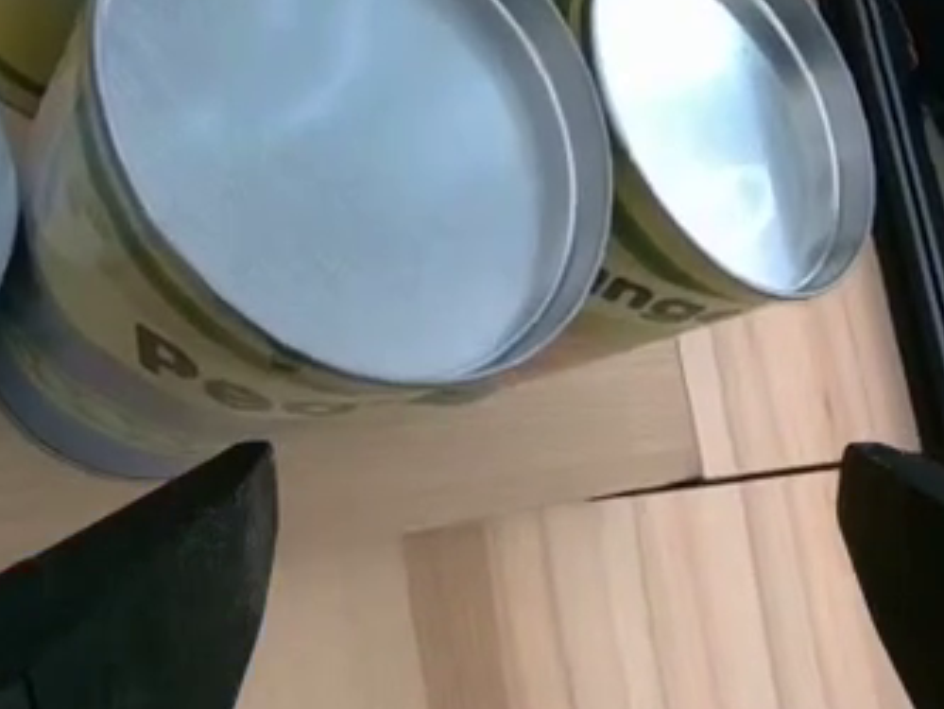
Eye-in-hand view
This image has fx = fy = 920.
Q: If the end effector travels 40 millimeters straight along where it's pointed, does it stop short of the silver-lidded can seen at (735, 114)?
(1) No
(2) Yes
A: (2) Yes
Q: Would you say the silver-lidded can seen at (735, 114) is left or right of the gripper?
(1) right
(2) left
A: (1) right
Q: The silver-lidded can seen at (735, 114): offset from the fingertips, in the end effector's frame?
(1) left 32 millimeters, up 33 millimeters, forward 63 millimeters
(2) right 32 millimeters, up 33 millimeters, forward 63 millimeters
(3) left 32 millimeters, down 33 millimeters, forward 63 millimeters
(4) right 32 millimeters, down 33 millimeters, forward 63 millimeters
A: (2) right 32 millimeters, up 33 millimeters, forward 63 millimeters
